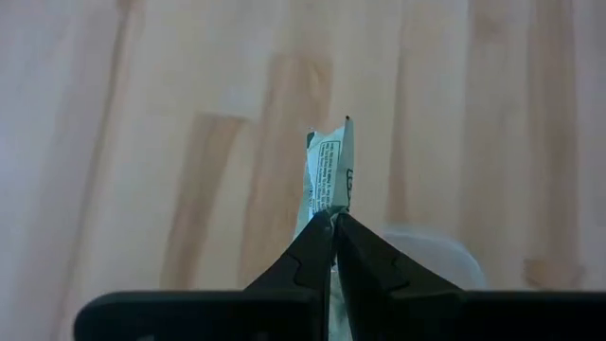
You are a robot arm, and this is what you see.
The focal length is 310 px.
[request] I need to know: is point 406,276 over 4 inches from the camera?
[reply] No
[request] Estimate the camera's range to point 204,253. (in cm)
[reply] Somewhere near 18.5 centimeters.
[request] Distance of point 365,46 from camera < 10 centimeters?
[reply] No
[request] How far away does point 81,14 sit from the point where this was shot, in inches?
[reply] About 8.0 inches.
